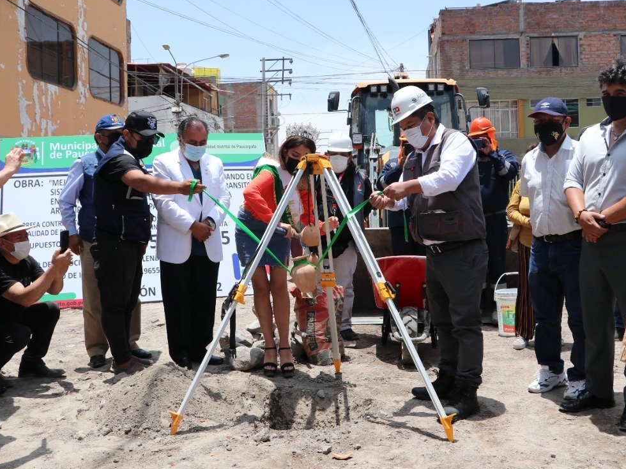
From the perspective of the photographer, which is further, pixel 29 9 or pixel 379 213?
pixel 29 9

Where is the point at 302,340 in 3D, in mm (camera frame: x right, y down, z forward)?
(-89, 884, 5693)

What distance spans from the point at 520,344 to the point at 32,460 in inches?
165

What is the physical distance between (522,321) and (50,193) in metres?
6.10

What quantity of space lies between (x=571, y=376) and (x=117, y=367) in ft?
11.1

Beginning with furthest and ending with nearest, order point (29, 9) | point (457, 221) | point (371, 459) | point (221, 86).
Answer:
point (221, 86), point (29, 9), point (457, 221), point (371, 459)

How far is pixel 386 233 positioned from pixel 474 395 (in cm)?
336

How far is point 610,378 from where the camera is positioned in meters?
4.32

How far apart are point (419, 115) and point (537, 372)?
240 cm

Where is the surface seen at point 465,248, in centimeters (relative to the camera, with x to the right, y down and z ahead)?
(95, 9, 428)

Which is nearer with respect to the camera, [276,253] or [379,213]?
[276,253]

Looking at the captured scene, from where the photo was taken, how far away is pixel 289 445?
3.78 meters

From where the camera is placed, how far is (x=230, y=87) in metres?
61.8

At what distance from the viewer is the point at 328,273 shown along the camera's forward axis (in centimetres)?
465

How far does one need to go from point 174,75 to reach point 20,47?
24791 mm

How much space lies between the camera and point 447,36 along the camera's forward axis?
103ft

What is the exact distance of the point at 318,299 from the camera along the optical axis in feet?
18.4

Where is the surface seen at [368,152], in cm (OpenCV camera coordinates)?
(84, -125, 1028)

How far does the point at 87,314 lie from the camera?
593cm

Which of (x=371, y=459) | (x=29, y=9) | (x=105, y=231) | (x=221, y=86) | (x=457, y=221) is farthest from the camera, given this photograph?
(x=221, y=86)

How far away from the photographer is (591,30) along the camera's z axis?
105 feet

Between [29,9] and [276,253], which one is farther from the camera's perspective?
[29,9]

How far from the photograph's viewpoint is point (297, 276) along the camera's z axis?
4736 millimetres
